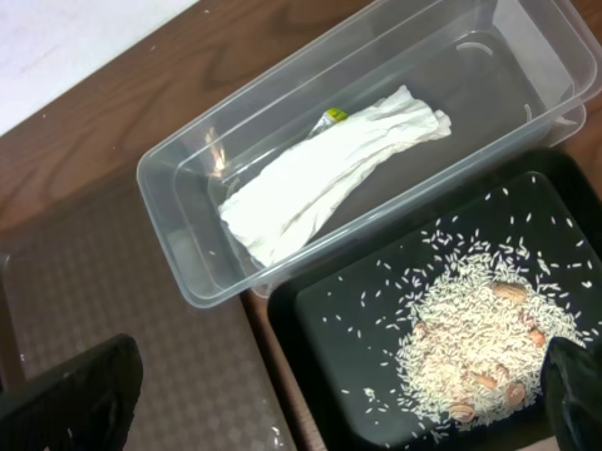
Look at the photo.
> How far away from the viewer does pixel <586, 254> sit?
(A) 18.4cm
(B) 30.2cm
B
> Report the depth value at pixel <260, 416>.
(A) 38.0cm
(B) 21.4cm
A
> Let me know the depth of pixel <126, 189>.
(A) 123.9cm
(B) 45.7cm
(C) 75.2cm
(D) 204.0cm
B
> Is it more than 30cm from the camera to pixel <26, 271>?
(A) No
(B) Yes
B
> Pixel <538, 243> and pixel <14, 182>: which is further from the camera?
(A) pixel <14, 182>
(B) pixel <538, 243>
A
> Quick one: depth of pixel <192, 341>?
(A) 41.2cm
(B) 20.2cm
A
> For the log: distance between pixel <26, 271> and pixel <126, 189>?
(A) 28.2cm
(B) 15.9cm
B
